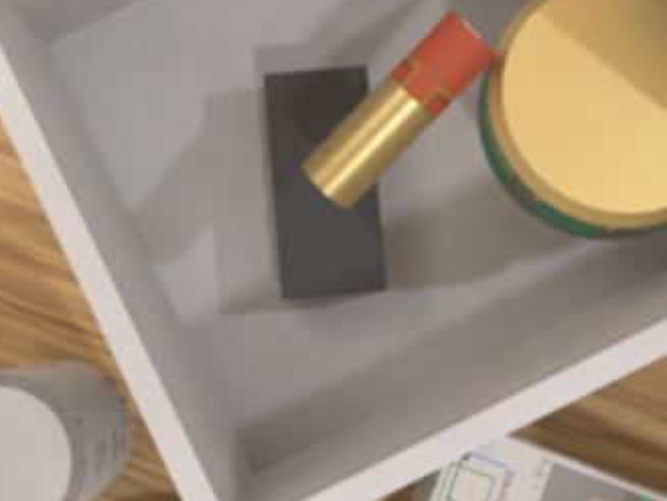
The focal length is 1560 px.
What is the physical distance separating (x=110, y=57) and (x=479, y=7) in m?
0.145

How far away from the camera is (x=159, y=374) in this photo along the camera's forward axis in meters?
0.436

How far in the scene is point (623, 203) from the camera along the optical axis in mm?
493

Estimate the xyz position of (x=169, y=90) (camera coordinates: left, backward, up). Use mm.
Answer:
(64, -601, 62)

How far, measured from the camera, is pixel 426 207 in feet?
1.970

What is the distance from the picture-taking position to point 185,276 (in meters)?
0.598

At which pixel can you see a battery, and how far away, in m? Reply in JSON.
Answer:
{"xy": [398, 110], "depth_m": 0.494}

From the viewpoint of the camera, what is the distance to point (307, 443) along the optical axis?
0.596 metres

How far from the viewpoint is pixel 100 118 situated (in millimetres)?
600

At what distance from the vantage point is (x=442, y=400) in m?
0.519

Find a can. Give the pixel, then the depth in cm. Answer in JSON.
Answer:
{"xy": [611, 108], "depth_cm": 49.7}

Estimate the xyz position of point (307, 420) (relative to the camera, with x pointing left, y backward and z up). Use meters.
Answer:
(0.010, -0.596, -0.064)

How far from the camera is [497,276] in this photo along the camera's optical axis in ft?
1.967
